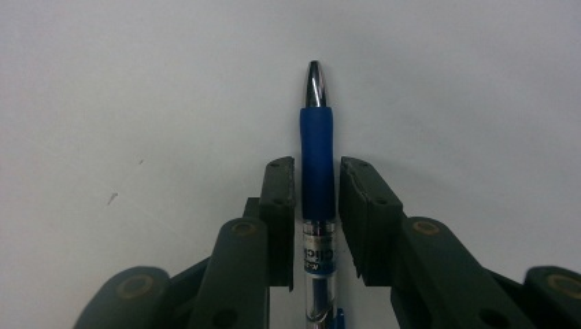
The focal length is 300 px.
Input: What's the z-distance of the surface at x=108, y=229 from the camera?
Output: 127mm from the camera.
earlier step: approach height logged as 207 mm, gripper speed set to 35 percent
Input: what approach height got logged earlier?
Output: the approach height was logged as 207 mm.
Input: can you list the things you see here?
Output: a blue pen with a silver tip, two dark gripper fingers, and a white surface with a few small marks.
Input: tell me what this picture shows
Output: a dark two-finger gripper is positioned around a blue click-style pen on a plain white surface.
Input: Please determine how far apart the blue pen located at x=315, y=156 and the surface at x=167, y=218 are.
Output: My estimate is 71mm.
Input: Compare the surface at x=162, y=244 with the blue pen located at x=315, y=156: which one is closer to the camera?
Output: The blue pen located at x=315, y=156 sits closer.
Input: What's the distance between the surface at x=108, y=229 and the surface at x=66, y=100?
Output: Best guess: 57mm.
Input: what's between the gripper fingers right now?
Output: a blue pen
